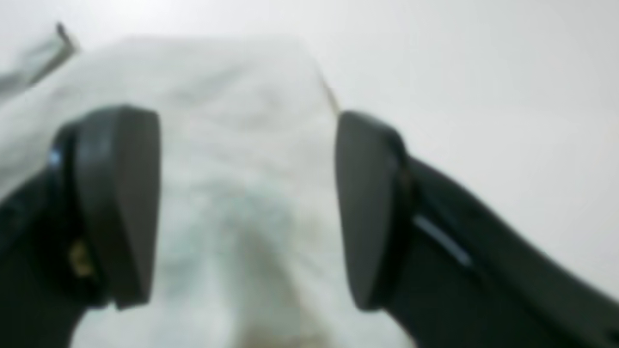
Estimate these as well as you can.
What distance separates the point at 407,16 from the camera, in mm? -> Approximately 168 millimeters
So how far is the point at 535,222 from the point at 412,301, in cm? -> Approximately 8.8 centimeters
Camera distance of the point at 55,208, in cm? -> Approximately 7.7 centimeters
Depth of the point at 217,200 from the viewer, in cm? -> Approximately 16.0 centimeters
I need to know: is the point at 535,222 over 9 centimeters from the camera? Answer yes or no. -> Yes
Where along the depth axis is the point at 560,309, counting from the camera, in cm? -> Approximately 6.1 centimeters
